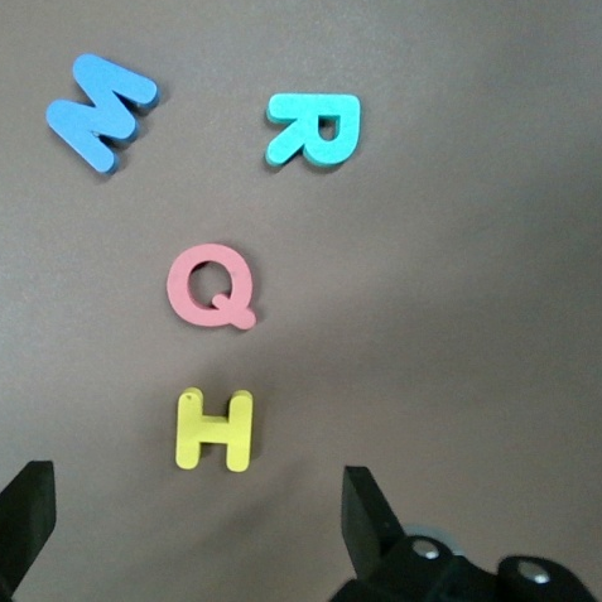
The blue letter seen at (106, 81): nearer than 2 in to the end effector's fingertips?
No
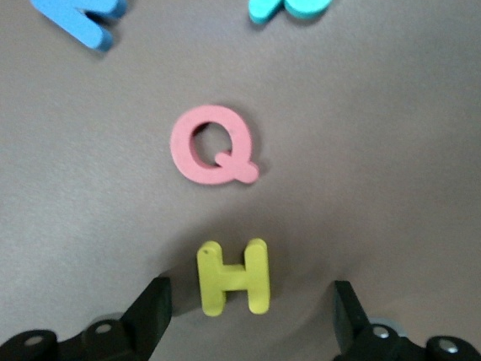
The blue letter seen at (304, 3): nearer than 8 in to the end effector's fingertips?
Yes
